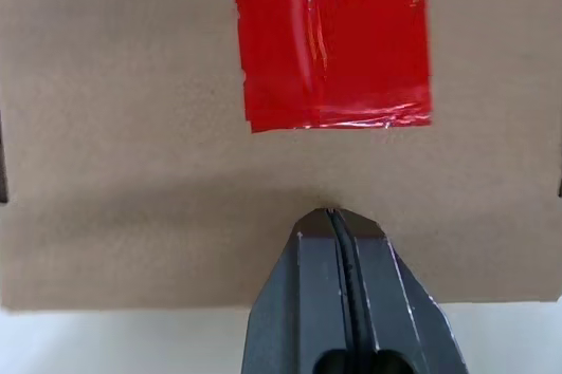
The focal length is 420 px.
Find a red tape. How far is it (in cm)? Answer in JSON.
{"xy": [334, 20], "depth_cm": 9.5}
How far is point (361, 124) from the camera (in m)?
0.100
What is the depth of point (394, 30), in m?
0.096
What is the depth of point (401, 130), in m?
0.101
